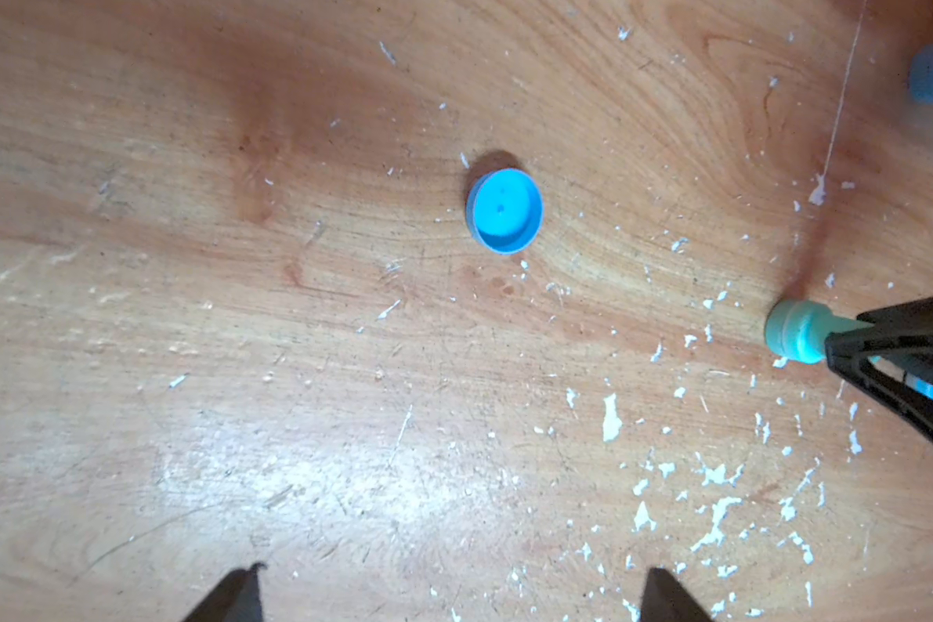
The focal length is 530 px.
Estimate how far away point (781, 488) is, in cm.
27.8
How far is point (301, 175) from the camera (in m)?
0.158
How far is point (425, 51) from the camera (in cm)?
16.4
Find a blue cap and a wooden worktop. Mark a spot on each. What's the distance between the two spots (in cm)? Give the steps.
Blue cap: at (504, 211), depth ≈ 18.3 cm
Wooden worktop: at (9, 370), depth ≈ 14.0 cm
Offset in the image plane ≈ 14.4 cm
Depth offset = 18.3 − 14.0 = 4.3 cm
Distance = √(offset in the image plane² + depth offset²) = √(14.4² + 4.3²) = 15.0 cm
